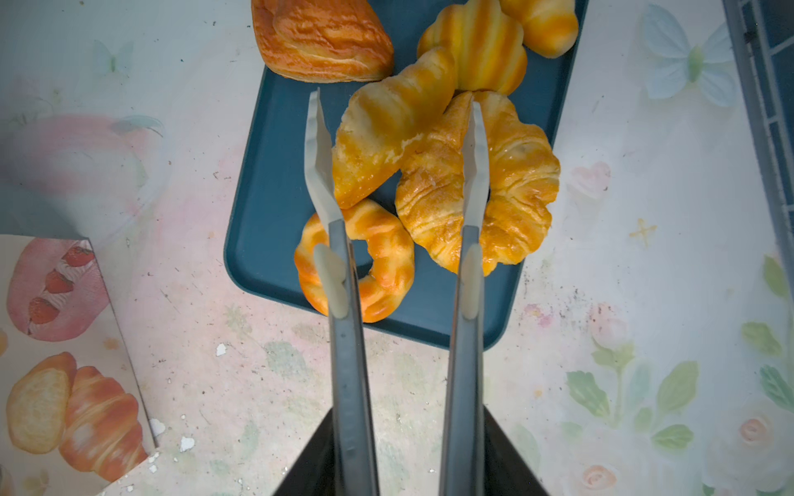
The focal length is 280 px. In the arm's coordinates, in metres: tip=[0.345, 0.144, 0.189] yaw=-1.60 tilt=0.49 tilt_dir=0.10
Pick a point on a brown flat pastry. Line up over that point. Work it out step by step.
Brown flat pastry: pixel (321, 38)
Where the gripper would land: (412, 320)
Error right in the picture ~ -0.074 m
Error up in the picture ~ 0.222 m
Picture right, in the arm's axes = (cos(yaw), sin(yaw)) = (cos(-1.60), sin(-1.60)) = (-0.029, -1.000)
Picture up, in the arm's axes = (-sin(yaw), cos(yaw)) = (1.000, -0.029)
Move = error right * picture right + error up * picture up = -0.074 * (-0.029, -1.000) + 0.222 * (1.000, -0.029) = (0.224, 0.068) m
Target = tip + move = (0.345, 0.144) + (0.224, 0.068) = (0.569, 0.212) m
Distance to move = sqrt(0.224**2 + 0.068**2) = 0.234 m
Lined up before moving (within 0.02 m)? 0.234 >= 0.02, so no
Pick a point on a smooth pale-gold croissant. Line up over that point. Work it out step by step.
Smooth pale-gold croissant: pixel (387, 128)
Where the gripper would land: (412, 320)
Error right in the picture ~ -0.017 m
Error up in the picture ~ 0.140 m
Picture right, in the arm's axes = (cos(yaw), sin(yaw)) = (cos(-1.60), sin(-1.60)) = (-0.029, -1.000)
Picture up, in the arm's axes = (-sin(yaw), cos(yaw)) = (1.000, -0.029)
Move = error right * picture right + error up * picture up = -0.017 * (-0.029, -1.000) + 0.140 * (1.000, -0.029) = (0.140, 0.013) m
Target = tip + move = (0.345, 0.144) + (0.140, 0.013) = (0.485, 0.157) m
Distance to move = sqrt(0.140**2 + 0.013**2) = 0.141 m
Lined up before moving (within 0.02 m)? 0.141 >= 0.02, so no
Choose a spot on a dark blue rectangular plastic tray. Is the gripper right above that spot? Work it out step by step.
Dark blue rectangular plastic tray: pixel (275, 193)
Where the gripper would land: (412, 320)
Error right in the picture ~ -0.132 m
Error up in the picture ~ 0.114 m
Picture right, in the arm's axes = (cos(yaw), sin(yaw)) = (cos(-1.60), sin(-1.60)) = (-0.029, -1.000)
Picture up, in the arm's axes = (-sin(yaw), cos(yaw)) = (1.000, -0.029)
Move = error right * picture right + error up * picture up = -0.132 * (-0.029, -1.000) + 0.114 * (1.000, -0.029) = (0.118, 0.129) m
Target = tip + move = (0.345, 0.144) + (0.118, 0.129) = (0.463, 0.273) m
Distance to move = sqrt(0.118**2 + 0.129**2) = 0.175 m
Lined up (within 0.02 m)? 0.175 >= 0.02, so no
